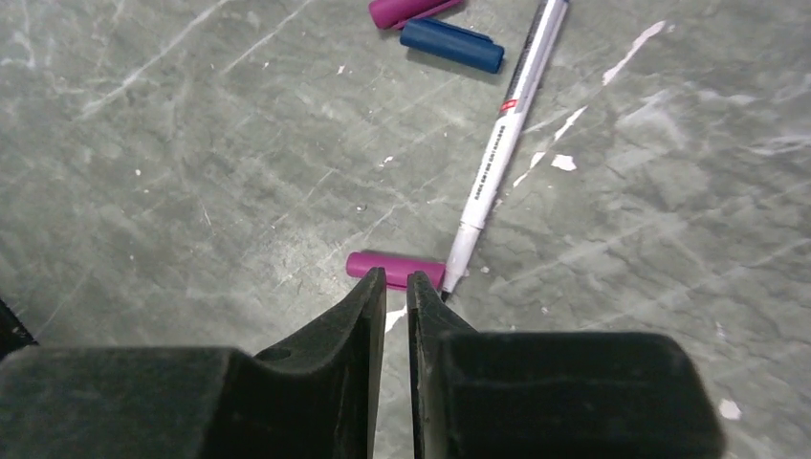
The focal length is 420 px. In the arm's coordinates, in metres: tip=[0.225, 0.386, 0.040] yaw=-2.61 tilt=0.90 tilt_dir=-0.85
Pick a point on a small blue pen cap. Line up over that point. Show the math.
Small blue pen cap: pixel (429, 35)
Where the gripper would land: (418, 270)
Error right in the picture: about 0.008 m
Error up in the picture: about 0.097 m
Picture right, in the arm's axes = (cos(yaw), sin(yaw)) = (cos(-2.61), sin(-2.61)) = (-0.862, -0.507)
Picture up, in the arm's axes = (-sin(yaw), cos(yaw)) = (0.507, -0.862)
Move = error right * picture right + error up * picture up = 0.008 * (-0.862, -0.507) + 0.097 * (0.507, -0.862) = (0.042, -0.088) m
New position = tip + move = (0.225, 0.386) + (0.042, -0.088) = (0.267, 0.298) m
Distance to move = sqrt(0.042^2 + (-0.088)^2) = 0.098 m
Lined up before moving (within 0.02 m)? 0.098 >= 0.02, so no
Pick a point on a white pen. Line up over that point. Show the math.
White pen: pixel (547, 19)
Where the gripper would land: (418, 270)
Error right in the picture: about 0.054 m
Error up in the picture: about 0.100 m
Picture right, in the arm's axes = (cos(yaw), sin(yaw)) = (cos(-2.61), sin(-2.61)) = (-0.862, -0.507)
Picture up, in the arm's axes = (-sin(yaw), cos(yaw)) = (0.507, -0.862)
Move = error right * picture right + error up * picture up = 0.054 * (-0.862, -0.507) + 0.100 * (0.507, -0.862) = (0.004, -0.114) m
New position = tip + move = (0.225, 0.386) + (0.004, -0.114) = (0.229, 0.272) m
Distance to move = sqrt(0.004^2 + (-0.114)^2) = 0.114 m
Lined up before moving (within 0.02 m)? 0.114 >= 0.02, so no
